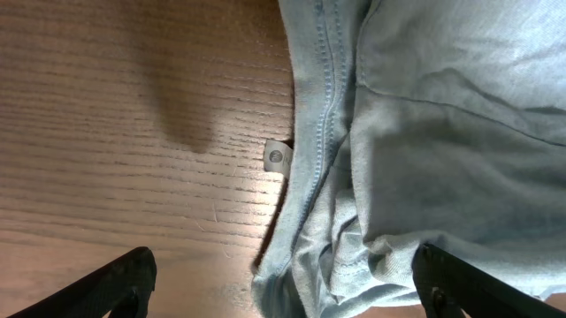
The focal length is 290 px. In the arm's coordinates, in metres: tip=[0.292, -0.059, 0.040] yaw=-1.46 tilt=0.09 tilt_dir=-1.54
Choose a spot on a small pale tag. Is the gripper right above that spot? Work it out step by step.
Small pale tag: pixel (278, 155)
Spot straight below the gripper: (274, 180)
Error right in the picture: about 0.003 m
Error up in the picture: about 0.014 m
Picture right, in the arm's axes = (cos(yaw), sin(yaw)) = (cos(-1.46), sin(-1.46)) = (0.111, -0.994)
Picture up, in the arm's axes = (-sin(yaw), cos(yaw)) = (0.994, 0.111)
Move = error right * picture right + error up * picture up = 0.003 * (0.111, -0.994) + 0.014 * (0.994, 0.111) = (0.014, -0.001) m
Goal = tip + move = (0.292, -0.059) + (0.014, -0.001) = (0.306, -0.060) m
Distance to move = sqrt(0.014^2 + (-0.001)^2) = 0.014 m
Lined up (within 0.02 m)? 0.014 < 0.02, so yes
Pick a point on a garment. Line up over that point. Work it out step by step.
Garment: pixel (429, 159)
Spot straight below the gripper: (274, 180)
Error right in the picture: about 0.068 m
Error up in the picture: about 0.018 m
Picture right, in the arm's axes = (cos(yaw), sin(yaw)) = (cos(-1.46), sin(-1.46)) = (0.111, -0.994)
Picture up, in the arm's axes = (-sin(yaw), cos(yaw)) = (0.994, 0.111)
Move = error right * picture right + error up * picture up = 0.068 * (0.111, -0.994) + 0.018 * (0.994, 0.111) = (0.025, -0.066) m
Goal = tip + move = (0.292, -0.059) + (0.025, -0.066) = (0.317, -0.125) m
Distance to move = sqrt(0.025^2 + (-0.066)^2) = 0.071 m
Lined up before moving (within 0.02 m)? 0.071 >= 0.02, so no
